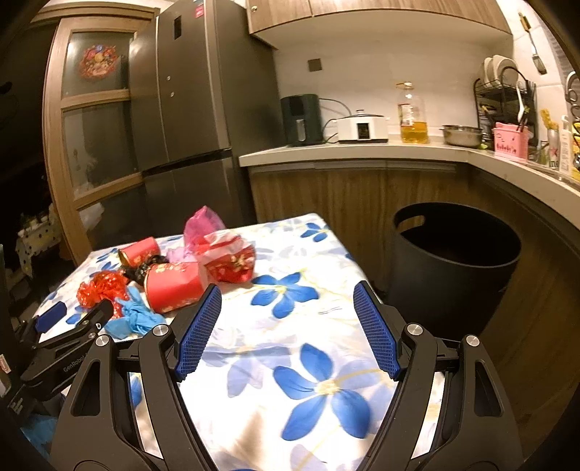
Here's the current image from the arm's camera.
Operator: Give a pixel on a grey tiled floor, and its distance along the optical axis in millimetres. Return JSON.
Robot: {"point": null, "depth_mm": null}
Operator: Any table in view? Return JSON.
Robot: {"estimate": true}
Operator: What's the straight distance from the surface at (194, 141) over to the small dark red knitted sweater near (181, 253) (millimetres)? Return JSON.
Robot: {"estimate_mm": null}
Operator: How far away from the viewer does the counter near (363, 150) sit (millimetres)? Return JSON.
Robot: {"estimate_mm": 749}
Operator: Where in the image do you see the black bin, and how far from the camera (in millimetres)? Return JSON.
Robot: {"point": [453, 268], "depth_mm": 182}
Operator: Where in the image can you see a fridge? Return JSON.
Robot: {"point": [196, 108]}
